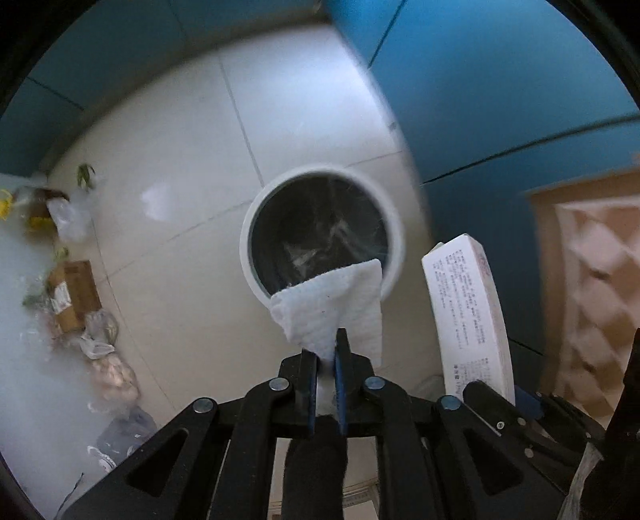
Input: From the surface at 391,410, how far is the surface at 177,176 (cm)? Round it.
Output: 71 cm
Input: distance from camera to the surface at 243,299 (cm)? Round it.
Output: 61 cm
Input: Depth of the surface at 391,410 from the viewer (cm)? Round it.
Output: 7 cm
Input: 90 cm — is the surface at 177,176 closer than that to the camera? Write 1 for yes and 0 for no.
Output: 1
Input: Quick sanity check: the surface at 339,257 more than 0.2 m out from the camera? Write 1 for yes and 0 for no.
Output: 1
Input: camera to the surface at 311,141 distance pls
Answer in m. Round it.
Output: 0.57 m
